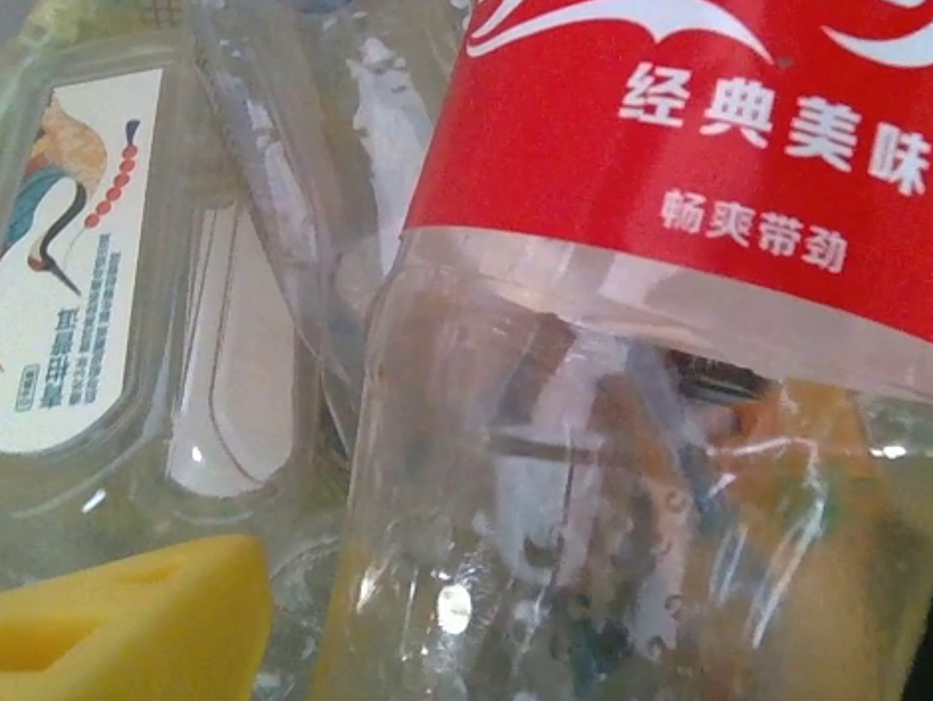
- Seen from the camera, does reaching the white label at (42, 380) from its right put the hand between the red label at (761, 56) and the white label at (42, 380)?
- Yes
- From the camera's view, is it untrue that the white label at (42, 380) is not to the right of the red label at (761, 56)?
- No
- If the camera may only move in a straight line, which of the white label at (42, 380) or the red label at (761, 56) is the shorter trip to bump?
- The red label
